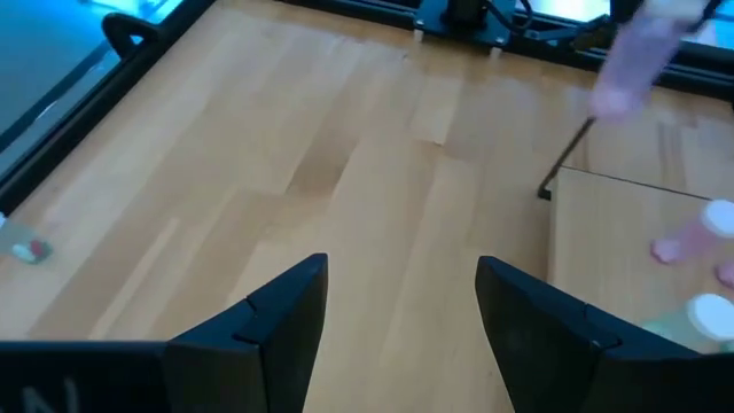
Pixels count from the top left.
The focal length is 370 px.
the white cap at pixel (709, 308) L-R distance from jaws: right: 19.3 centimeters
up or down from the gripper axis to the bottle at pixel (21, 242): down
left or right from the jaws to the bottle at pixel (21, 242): left
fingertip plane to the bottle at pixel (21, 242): 19.3 centimeters
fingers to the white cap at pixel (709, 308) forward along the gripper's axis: 9.2 centimeters
